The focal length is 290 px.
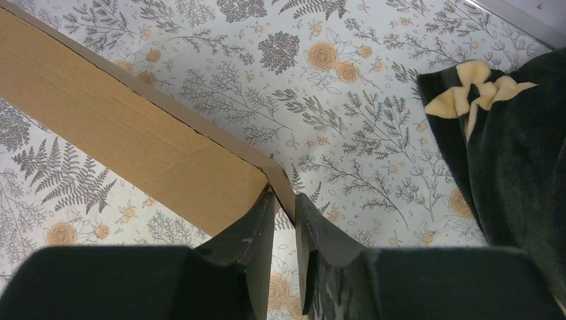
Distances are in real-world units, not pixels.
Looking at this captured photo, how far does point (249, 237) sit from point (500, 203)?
331mm

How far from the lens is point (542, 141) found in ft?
0.88

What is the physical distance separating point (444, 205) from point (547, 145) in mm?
125

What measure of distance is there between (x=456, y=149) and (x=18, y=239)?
58.7 cm

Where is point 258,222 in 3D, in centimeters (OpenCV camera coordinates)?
(-0.9, 2.0, 10.0)

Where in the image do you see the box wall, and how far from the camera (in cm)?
(120,133), 20.1 cm

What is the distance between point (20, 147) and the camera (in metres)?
0.40

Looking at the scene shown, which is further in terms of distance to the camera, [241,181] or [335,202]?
[335,202]

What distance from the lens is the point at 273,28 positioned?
0.40 meters

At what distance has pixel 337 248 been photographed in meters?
0.08

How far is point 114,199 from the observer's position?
385 mm

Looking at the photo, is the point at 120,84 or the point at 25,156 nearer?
the point at 120,84

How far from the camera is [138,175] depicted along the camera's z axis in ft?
0.65

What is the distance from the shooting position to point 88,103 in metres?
0.20

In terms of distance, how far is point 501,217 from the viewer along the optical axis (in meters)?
0.31

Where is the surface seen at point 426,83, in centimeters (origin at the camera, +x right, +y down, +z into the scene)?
(18.3, -10.4, 37.1)

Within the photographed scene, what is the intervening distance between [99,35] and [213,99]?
0.665 feet

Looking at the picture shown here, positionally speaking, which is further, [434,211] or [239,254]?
[434,211]
